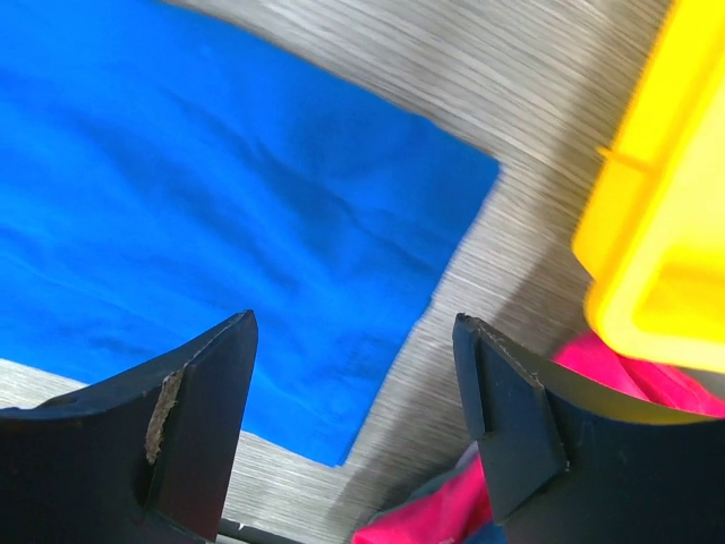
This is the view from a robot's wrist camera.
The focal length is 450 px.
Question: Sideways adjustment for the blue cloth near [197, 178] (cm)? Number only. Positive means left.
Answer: 7

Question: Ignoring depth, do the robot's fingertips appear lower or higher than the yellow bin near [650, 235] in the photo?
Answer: lower

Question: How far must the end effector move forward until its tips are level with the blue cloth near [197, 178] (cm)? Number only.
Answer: 7

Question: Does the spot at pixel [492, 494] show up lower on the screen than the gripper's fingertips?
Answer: yes

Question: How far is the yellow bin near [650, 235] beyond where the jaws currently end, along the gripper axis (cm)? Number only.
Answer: 2

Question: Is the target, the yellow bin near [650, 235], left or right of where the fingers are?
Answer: right

